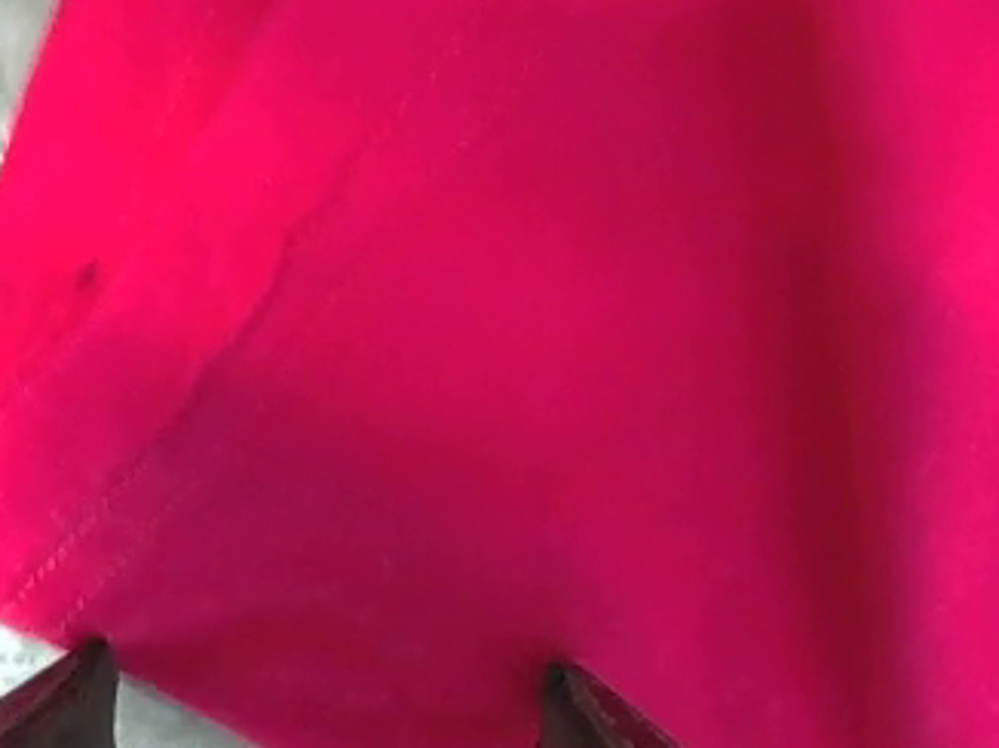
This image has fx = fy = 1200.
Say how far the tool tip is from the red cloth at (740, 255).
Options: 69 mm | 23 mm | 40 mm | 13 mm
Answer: 69 mm
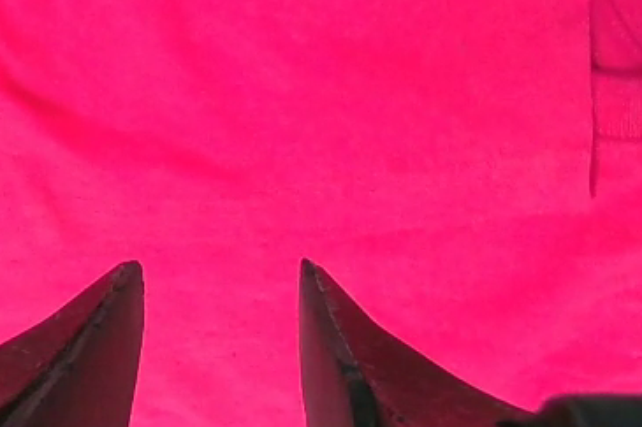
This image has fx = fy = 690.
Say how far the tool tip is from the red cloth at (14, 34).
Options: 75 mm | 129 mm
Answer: 129 mm
